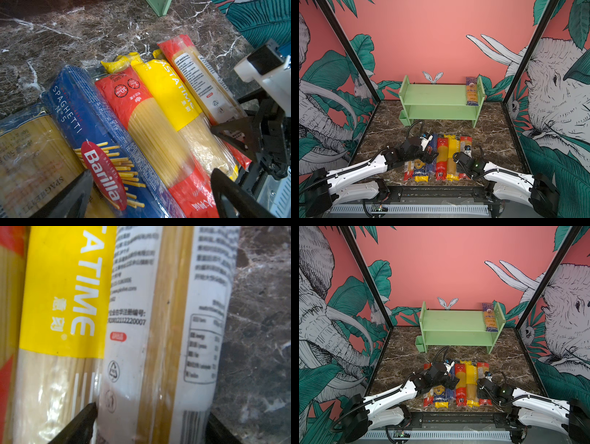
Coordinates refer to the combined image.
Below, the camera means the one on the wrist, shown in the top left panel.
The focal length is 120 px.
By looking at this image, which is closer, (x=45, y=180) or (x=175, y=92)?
(x=45, y=180)

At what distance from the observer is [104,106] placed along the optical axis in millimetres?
165

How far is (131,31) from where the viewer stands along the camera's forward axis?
0.315m

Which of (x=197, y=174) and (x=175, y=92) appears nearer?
(x=197, y=174)

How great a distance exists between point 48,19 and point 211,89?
36.8cm

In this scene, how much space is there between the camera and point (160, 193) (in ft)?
0.474

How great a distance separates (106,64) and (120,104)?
0.344ft

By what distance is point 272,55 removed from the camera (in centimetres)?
13.2

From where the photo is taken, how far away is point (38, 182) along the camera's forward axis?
0.141 meters

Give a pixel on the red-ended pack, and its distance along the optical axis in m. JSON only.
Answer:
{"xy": [149, 123], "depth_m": 0.183}

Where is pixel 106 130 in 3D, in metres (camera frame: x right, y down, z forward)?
(-0.047, 0.023, 0.153)

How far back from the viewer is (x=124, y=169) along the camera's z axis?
14.4 centimetres

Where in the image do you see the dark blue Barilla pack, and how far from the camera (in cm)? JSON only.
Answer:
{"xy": [93, 132], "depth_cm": 15.2}

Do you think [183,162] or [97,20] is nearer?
[183,162]

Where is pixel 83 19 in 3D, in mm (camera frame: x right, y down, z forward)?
(-145, -197, 290)

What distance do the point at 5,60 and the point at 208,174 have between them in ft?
1.299

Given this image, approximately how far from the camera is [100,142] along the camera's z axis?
5.90 inches

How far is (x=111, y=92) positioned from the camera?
7.46 inches

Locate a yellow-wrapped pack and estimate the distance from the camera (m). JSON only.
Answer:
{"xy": [174, 90], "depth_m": 0.235}

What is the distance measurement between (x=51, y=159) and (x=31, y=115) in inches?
2.40
